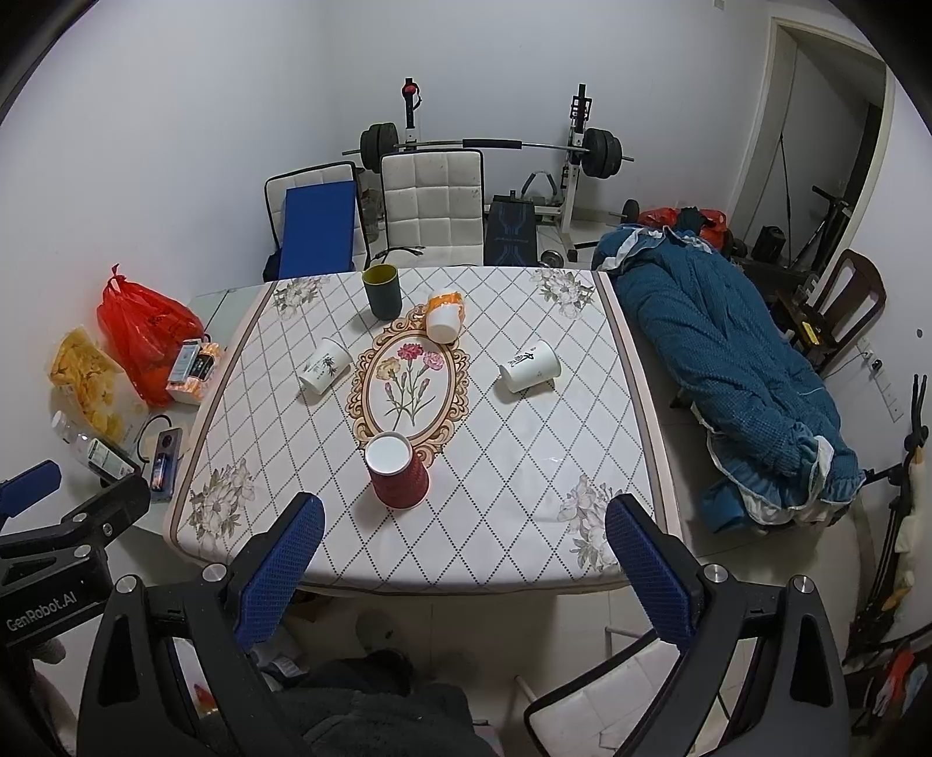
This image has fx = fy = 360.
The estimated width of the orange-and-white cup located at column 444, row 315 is 7.4 cm.
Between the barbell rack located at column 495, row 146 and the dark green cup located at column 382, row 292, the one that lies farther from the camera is the barbell rack.
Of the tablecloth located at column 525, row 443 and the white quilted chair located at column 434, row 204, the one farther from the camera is the white quilted chair.
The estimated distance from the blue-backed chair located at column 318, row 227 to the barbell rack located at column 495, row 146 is 119.8 cm.
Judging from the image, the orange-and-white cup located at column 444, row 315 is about 10.4 cm long.
